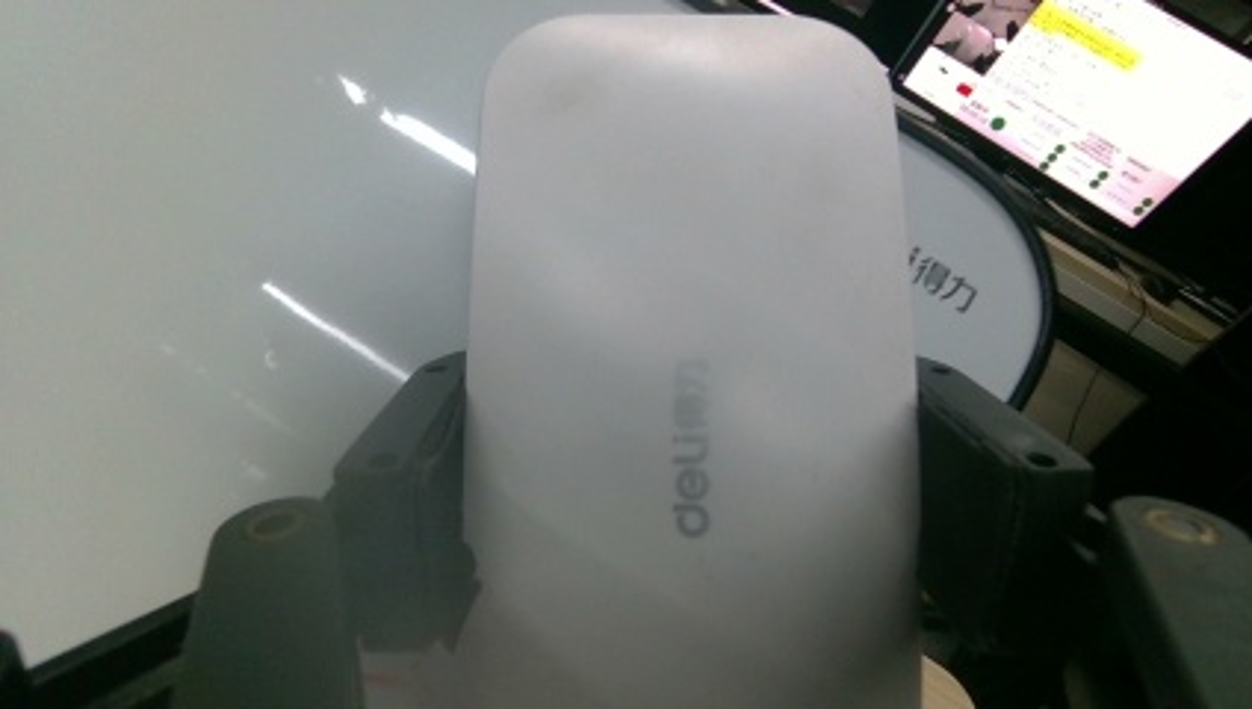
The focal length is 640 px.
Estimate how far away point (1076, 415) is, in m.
1.395
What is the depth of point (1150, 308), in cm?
123.2
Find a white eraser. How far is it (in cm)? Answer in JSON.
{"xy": [692, 385], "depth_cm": 8.1}
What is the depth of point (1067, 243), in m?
1.312
